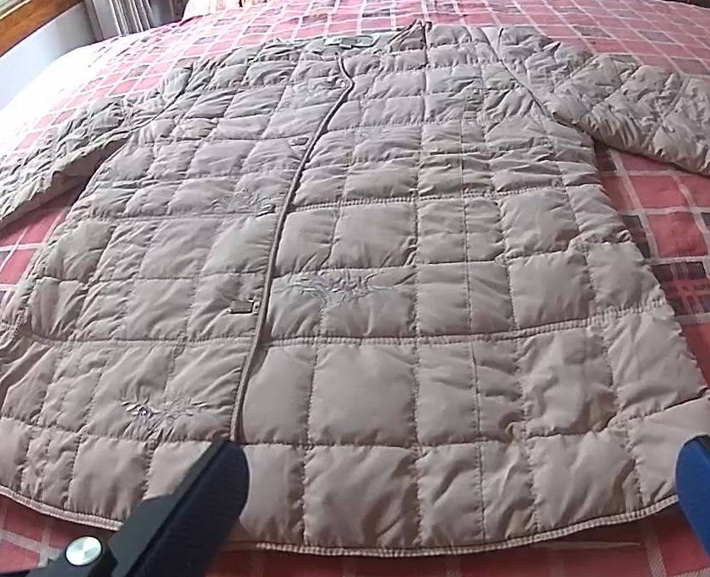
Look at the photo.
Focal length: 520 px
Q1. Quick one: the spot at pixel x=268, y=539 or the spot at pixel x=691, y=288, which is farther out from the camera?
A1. the spot at pixel x=691, y=288

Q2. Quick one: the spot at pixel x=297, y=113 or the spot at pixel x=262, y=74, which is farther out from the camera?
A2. the spot at pixel x=262, y=74

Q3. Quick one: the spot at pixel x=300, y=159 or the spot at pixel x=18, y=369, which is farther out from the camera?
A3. the spot at pixel x=300, y=159

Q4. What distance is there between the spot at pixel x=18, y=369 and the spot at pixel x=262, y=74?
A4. approx. 18.6 inches

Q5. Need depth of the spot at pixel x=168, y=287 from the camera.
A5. approx. 15.1 inches

